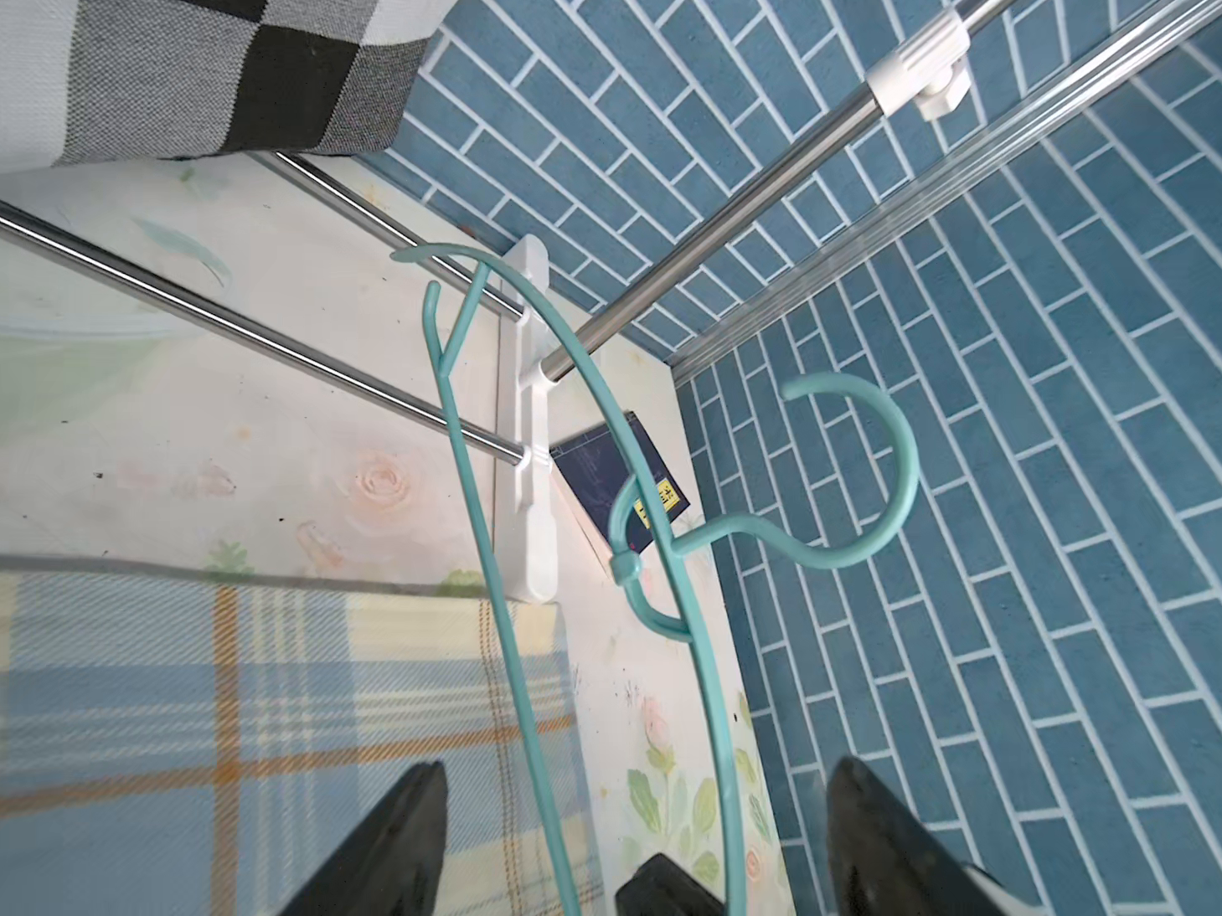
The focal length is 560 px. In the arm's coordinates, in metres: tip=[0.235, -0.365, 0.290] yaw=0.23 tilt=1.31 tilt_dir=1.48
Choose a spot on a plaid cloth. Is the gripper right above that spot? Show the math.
Plaid cloth: pixel (125, 743)
Spot straight below the gripper: (140, 874)
Error right in the picture: about -0.025 m
Error up in the picture: about 0.042 m
Picture right, in the arm's axes = (cos(yaw), sin(yaw)) = (cos(0.23), sin(0.23)) = (0.974, 0.228)
Picture up, in the arm's axes = (-sin(yaw), cos(yaw)) = (-0.228, 0.974)
Move = error right * picture right + error up * picture up = -0.025 * (0.974, 0.228) + 0.042 * (-0.228, 0.974) = (-0.034, 0.035) m
New position = tip + move = (0.235, -0.365) + (-0.034, 0.035) = (0.201, -0.330) m
Length of the move = sqrt((-0.034)^2 + 0.035^2) = 0.049 m
Lined up (within 0.02 m)? 0.049 >= 0.02, so no
